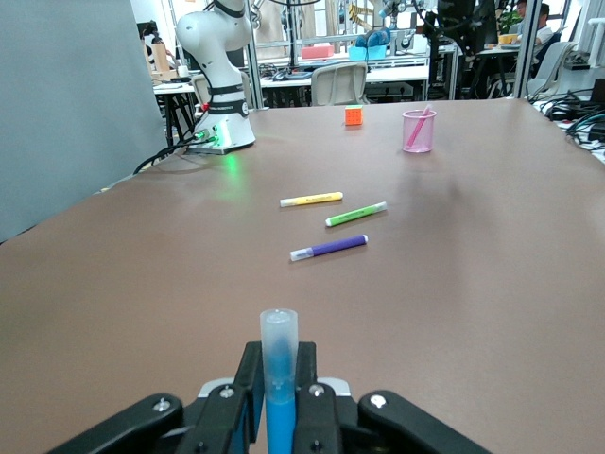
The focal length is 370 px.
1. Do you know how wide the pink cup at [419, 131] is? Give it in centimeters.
7.4 cm.
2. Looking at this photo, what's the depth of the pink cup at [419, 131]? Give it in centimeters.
97.2 cm.
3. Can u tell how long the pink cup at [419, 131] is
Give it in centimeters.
11.8 cm.
